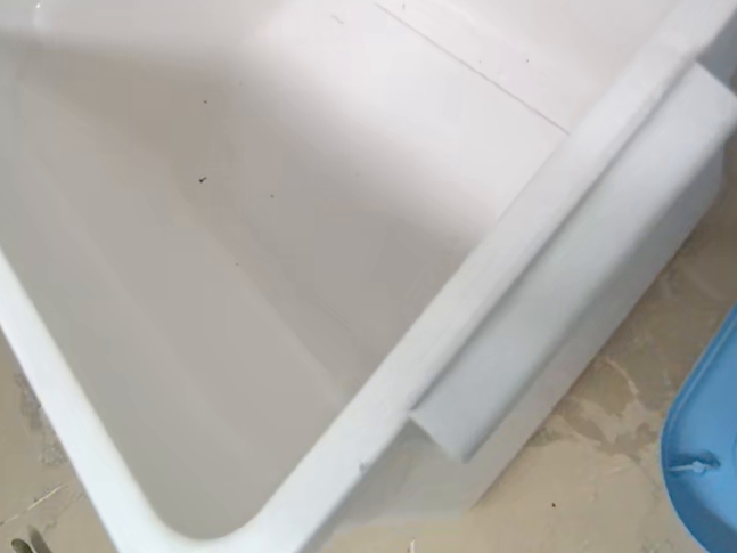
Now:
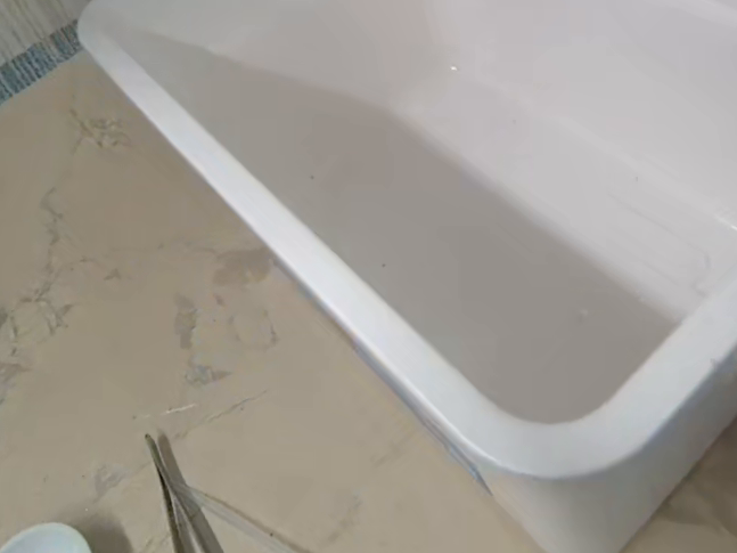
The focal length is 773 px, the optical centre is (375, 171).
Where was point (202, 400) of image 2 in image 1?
[64, 481]
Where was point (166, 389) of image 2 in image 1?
[27, 481]
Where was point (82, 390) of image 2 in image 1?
out of view
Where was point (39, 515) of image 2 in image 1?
out of view
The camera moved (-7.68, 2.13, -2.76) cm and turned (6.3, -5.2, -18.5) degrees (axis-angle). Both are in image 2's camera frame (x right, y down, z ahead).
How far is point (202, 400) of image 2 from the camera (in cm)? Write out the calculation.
Same point in image 1: (64, 481)
Lens distortion: small, but non-square pixels can throw off triangulation
Estimated depth ≈ 42.8 cm
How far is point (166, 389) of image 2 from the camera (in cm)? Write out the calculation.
Same point in image 1: (27, 481)
Lens distortion: small, but non-square pixels can throw off triangulation
Estimated depth ≈ 43.8 cm
